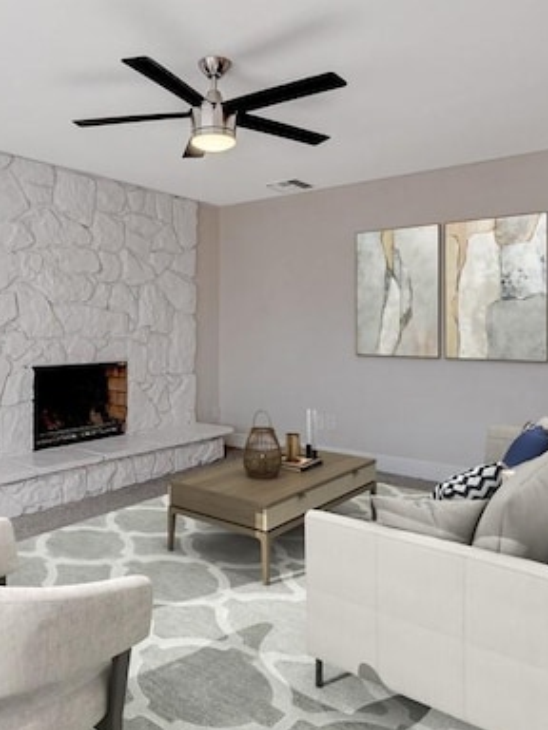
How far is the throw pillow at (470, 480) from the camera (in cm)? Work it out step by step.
Edges: (433, 497), (509, 468)
Physical span ≈ 32.7 cm
Span in the image = √((509 − 433)² + (497 − 468)²) = 81 px
Focal length ≈ 610 px
Depth = focal length × physical span / span in the image = 610 × 32.7 / 81 = 246.3 cm
